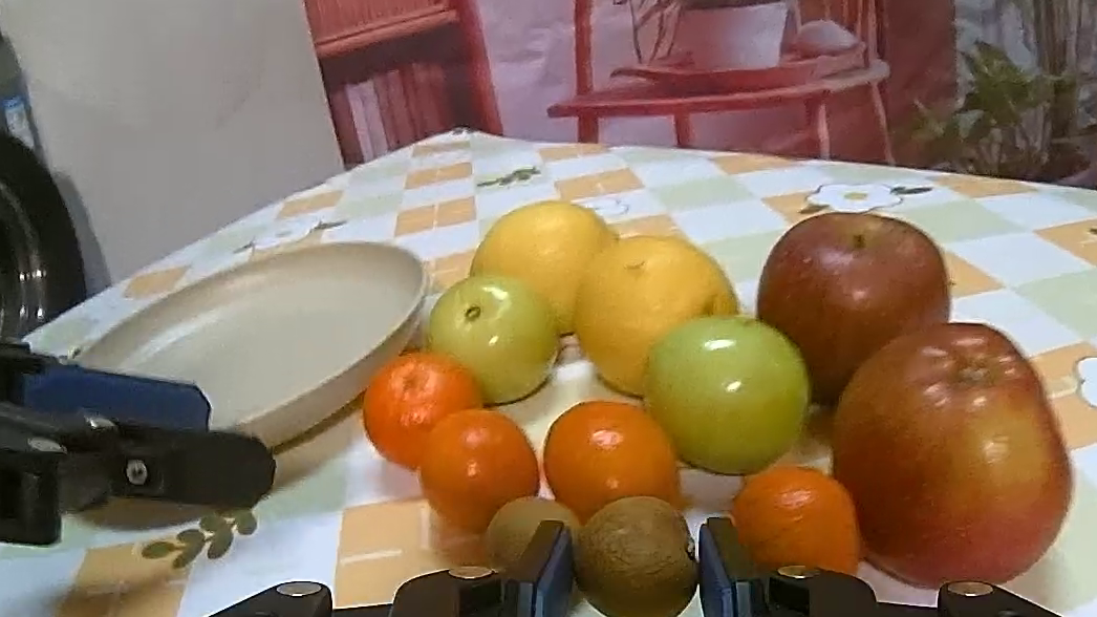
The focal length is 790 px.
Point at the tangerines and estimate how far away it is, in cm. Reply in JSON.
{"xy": [609, 444], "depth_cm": 20.8}
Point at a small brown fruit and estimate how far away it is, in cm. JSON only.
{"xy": [637, 559], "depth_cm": 13.5}
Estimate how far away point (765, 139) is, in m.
1.01
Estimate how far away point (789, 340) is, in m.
0.24
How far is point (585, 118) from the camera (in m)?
0.97
